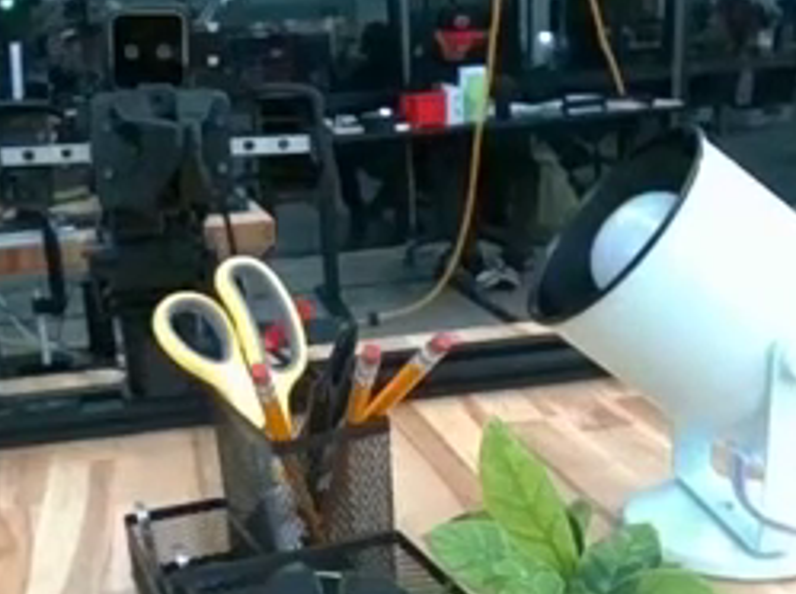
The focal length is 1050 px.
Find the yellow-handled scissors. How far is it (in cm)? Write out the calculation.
Pixel: (247, 279)
Edges: (200, 294), (293, 387)
Span in the image = √((293 − 200)² + (387 − 294)²) = 132 px
Actual span ≈ 6.8 cm
Distance from the camera = focal length × actual span ÷ span in the image = 1050 × 6.8 ÷ 132 = 54.1 cm
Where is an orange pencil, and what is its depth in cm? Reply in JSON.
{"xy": [362, 400], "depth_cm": 42.8}
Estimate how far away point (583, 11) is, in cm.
387.7
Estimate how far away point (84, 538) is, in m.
0.596
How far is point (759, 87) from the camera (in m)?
3.880
